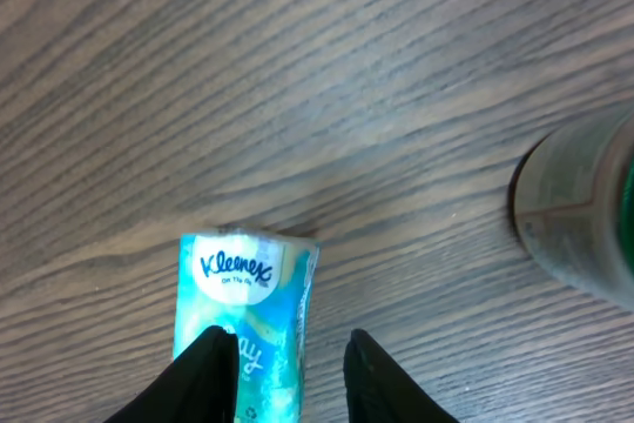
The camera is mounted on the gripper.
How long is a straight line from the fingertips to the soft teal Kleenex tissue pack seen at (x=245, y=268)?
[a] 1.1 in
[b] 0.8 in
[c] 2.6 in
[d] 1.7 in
d
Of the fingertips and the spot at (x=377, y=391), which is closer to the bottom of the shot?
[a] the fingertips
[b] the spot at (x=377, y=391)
b
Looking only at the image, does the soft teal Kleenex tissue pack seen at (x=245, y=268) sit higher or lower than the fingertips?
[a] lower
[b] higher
b
